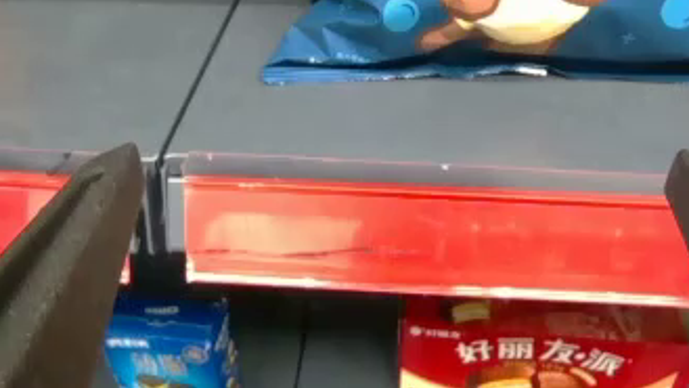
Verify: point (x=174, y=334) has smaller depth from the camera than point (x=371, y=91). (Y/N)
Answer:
N
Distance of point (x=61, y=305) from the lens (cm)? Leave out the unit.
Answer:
8.9
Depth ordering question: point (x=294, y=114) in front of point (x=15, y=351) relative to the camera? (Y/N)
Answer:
N
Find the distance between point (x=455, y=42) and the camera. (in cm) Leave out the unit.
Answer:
31.0
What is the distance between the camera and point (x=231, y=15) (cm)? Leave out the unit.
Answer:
36.7
